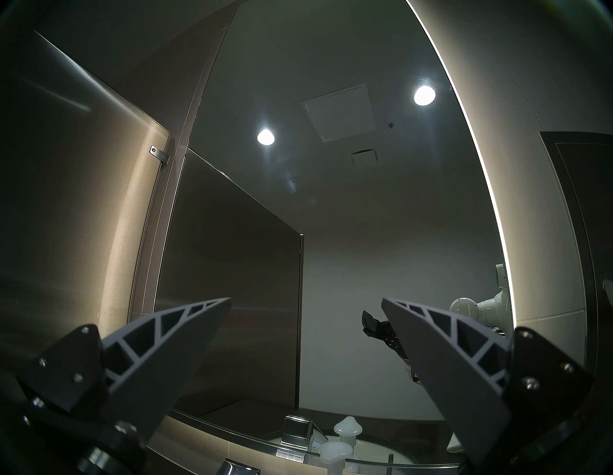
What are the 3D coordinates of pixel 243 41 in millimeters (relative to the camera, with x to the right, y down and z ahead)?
(-416, -1316, 1357)

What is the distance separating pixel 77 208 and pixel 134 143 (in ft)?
0.81

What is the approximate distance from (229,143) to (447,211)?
2072 millimetres

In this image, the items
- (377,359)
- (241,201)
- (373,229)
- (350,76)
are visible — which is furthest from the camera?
(373,229)

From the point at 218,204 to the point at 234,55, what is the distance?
4.182 feet

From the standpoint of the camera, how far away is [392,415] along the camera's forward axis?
1684mm

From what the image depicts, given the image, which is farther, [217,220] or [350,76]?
[350,76]

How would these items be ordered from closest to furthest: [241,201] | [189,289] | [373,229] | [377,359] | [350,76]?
[189,289] → [241,201] → [350,76] → [377,359] → [373,229]

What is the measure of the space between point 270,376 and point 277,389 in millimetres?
115

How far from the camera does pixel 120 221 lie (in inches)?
21.61

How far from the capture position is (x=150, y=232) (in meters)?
0.59

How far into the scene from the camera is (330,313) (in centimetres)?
210.3

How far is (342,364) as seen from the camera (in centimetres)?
194.1

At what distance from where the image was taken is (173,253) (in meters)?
0.67

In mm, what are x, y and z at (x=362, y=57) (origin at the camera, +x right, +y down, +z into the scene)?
(394, -1259, 1454)

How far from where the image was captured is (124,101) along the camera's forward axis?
551 millimetres

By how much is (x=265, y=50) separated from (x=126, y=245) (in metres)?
1.56

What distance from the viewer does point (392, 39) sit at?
133.1cm

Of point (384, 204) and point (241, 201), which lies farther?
point (384, 204)

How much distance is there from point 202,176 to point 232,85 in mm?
1240

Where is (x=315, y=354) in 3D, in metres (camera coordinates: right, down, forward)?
(0.087, 1.045, 2.041)

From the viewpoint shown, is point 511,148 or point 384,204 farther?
point 384,204

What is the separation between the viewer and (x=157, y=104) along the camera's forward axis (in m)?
0.76
